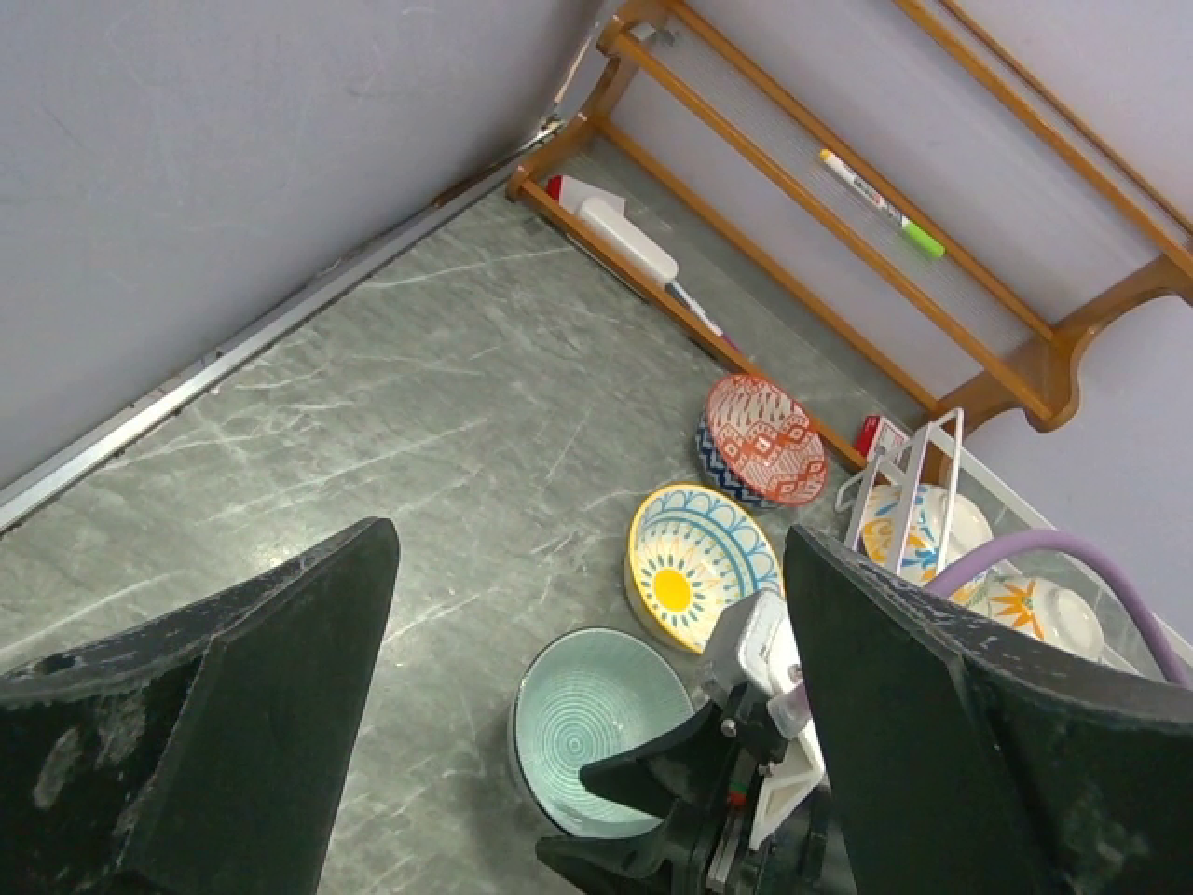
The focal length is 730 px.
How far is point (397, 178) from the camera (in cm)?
53.3
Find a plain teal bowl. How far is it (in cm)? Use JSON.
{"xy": [599, 694], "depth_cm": 43.1}
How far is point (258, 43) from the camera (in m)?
0.312
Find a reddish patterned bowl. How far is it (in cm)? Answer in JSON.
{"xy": [759, 448], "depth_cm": 61.8}
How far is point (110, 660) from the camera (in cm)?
7.8
